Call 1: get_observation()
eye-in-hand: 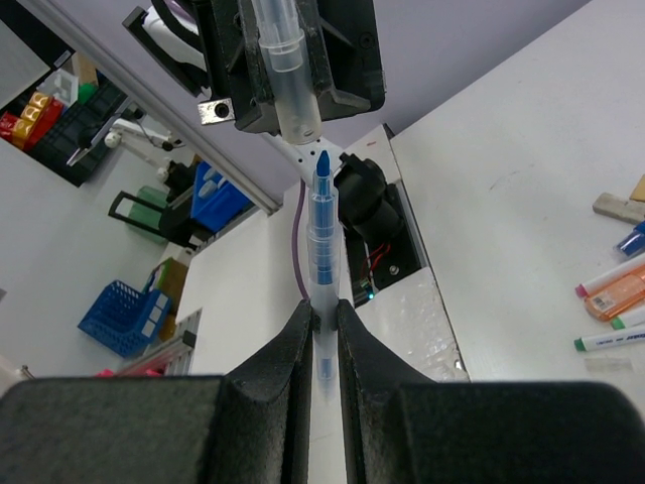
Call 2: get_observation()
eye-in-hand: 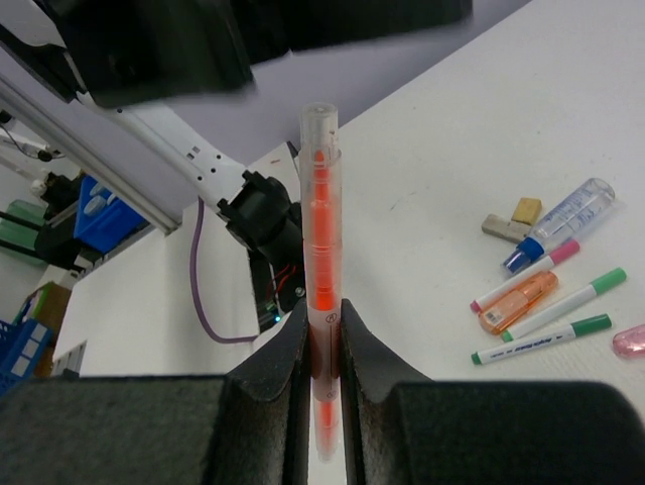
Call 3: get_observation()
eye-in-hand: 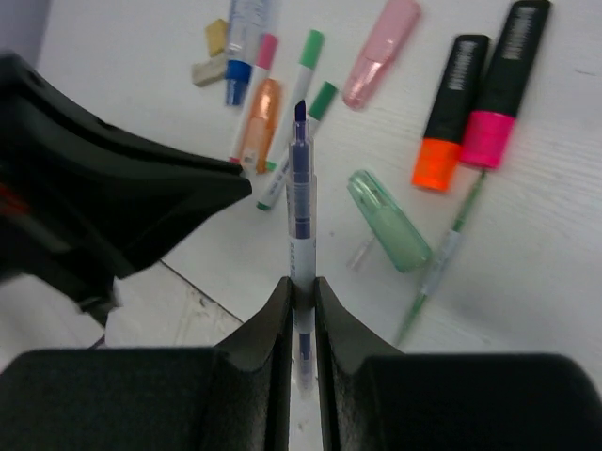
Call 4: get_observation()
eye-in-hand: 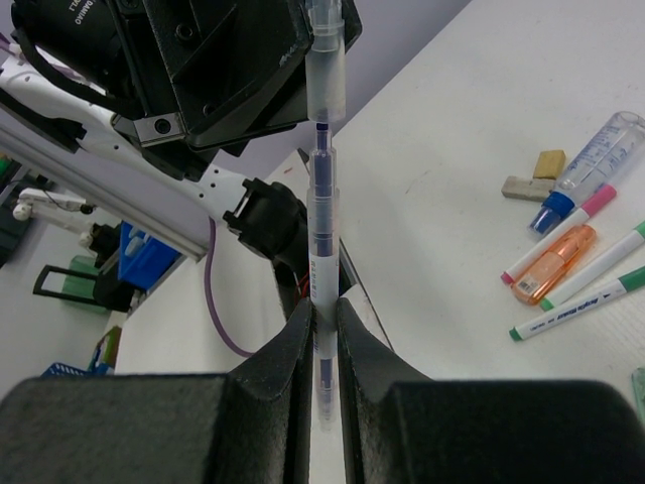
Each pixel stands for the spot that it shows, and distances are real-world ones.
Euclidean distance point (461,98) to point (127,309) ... 1813 millimetres
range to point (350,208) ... 592 millimetres
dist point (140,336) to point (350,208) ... 579 millimetres
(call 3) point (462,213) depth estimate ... 250 millimetres
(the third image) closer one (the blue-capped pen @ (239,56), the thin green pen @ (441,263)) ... the thin green pen
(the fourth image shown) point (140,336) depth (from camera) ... 861 millimetres
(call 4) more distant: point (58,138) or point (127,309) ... point (127,309)
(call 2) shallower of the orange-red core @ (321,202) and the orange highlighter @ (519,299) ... the orange-red core
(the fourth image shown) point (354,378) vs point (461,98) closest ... point (354,378)
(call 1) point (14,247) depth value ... 2174 millimetres
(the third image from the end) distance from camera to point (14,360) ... 1891 millimetres
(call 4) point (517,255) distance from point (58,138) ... 499 millimetres
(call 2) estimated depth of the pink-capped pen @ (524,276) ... 399 millimetres
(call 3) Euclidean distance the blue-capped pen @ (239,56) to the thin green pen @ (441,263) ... 248 millimetres
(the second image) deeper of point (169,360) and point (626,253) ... point (169,360)
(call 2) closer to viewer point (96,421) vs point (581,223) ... point (96,421)
